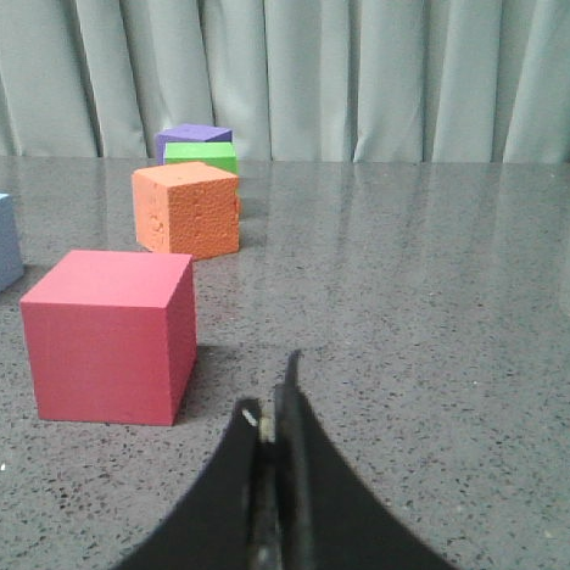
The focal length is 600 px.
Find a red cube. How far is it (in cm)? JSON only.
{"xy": [110, 316], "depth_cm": 24.9}
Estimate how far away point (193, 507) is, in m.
0.077
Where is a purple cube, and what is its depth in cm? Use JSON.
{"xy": [188, 133], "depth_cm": 61.2}
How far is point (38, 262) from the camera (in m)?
0.452
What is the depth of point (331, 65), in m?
0.727
